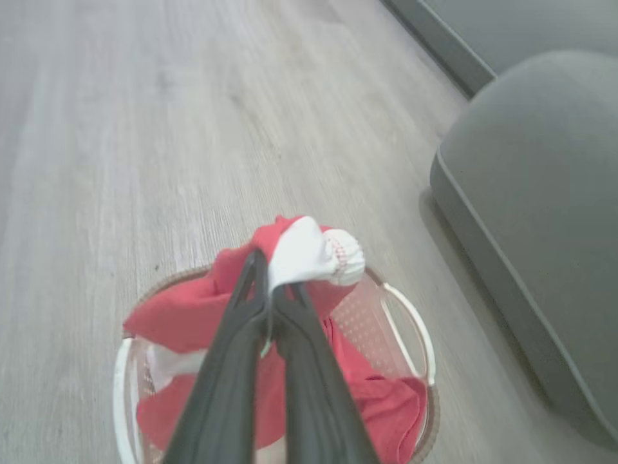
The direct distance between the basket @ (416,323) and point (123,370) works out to 30 cm.
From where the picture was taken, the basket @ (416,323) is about 36 cm away.
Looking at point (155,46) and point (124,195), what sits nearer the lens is point (124,195).
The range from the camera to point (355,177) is 72 cm.
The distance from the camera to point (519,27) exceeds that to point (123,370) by 62 cm.
